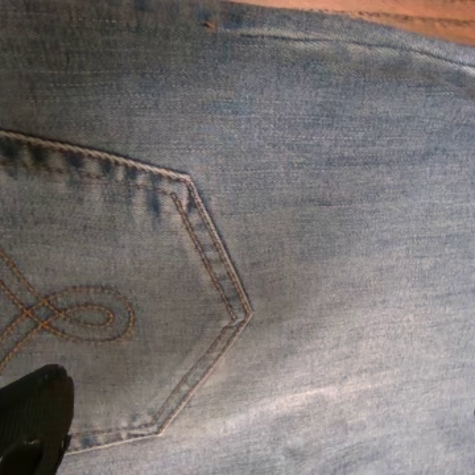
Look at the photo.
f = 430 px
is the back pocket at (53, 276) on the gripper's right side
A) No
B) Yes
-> A) No
